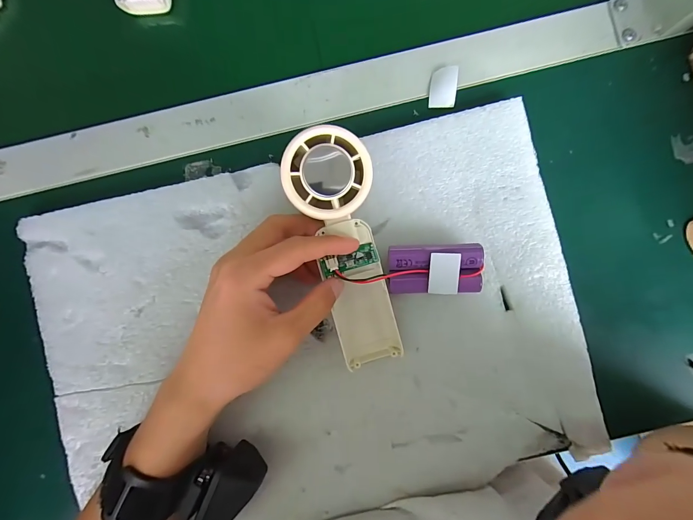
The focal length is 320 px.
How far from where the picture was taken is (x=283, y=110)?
0.261 meters

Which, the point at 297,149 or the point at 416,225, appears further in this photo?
the point at 416,225

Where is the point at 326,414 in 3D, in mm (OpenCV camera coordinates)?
(-16, 118, 245)

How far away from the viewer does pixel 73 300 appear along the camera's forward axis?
24.7cm

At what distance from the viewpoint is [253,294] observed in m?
0.183

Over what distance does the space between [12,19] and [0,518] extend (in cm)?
42.8

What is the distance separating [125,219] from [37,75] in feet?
0.673

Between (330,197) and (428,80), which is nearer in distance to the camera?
(330,197)

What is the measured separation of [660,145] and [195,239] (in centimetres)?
37.9

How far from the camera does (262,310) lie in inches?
7.36

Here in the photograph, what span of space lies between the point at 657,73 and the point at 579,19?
7.6cm

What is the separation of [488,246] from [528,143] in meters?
0.084

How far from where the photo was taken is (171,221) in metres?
0.250

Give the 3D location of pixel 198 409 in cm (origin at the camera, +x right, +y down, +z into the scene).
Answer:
(-8.6, 8.7, 18.7)

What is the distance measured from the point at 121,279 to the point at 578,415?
36.8cm

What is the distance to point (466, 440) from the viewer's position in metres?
0.244

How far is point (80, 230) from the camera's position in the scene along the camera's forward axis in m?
0.245

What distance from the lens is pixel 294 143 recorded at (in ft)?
0.628

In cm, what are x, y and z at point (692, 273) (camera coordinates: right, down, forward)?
(27.3, 1.1, 25.3)

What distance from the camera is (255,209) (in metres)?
0.250

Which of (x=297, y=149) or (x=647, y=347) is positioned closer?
(x=297, y=149)
